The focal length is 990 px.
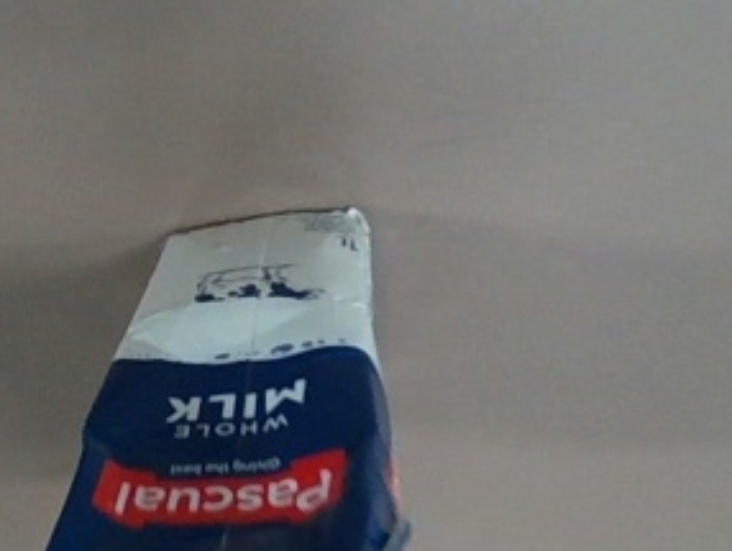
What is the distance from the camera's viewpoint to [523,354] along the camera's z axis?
0.392 m

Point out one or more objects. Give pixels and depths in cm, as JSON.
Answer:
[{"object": "milk", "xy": [229, 526], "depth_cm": 20.0}]

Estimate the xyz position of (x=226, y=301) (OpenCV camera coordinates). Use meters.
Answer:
(-0.042, 0.008, 0.293)

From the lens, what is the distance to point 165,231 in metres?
0.364

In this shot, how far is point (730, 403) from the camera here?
0.406 meters

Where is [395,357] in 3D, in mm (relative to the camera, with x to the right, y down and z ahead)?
(11, 32, 389)

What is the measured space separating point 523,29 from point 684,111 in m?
0.063

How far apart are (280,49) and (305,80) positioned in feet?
0.044

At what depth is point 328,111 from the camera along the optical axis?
0.352 metres

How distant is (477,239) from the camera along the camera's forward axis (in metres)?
0.373

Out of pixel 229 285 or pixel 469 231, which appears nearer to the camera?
pixel 229 285

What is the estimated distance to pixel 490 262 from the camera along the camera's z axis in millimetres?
377

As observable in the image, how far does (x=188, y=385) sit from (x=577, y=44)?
181 mm

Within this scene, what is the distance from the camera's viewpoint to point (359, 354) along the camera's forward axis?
0.866 ft

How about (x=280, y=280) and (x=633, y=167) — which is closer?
(x=280, y=280)

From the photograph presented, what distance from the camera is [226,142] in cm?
35.4

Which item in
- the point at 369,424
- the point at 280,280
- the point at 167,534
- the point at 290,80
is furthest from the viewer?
the point at 290,80

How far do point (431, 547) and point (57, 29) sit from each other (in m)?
0.255
